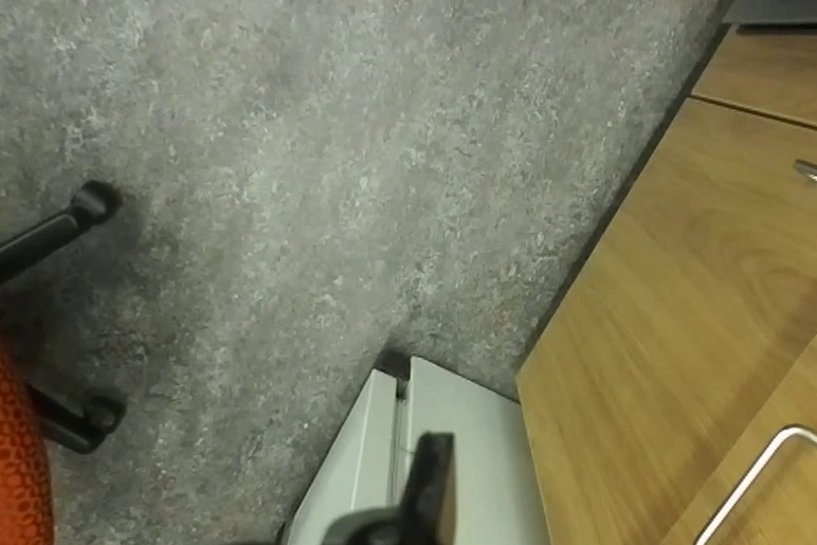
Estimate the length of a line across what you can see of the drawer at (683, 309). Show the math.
Physical size ≈ 44.1 cm
Edges: (542, 500), (815, 131)
Apparent size = √((815 − 542)² + (500 − 131)²) = 459 px
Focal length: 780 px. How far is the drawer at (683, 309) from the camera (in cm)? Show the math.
Distance from the camera = focal length × physical size / apparent size = 780 × 44.1 / 459 = 74.9 cm
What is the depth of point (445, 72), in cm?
108.7
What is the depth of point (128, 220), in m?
1.145
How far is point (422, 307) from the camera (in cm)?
121.6
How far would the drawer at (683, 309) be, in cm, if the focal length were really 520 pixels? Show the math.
Distance from the camera = focal length × physical size / apparent size = 520 × 44.1 / 459 = 50.0 cm
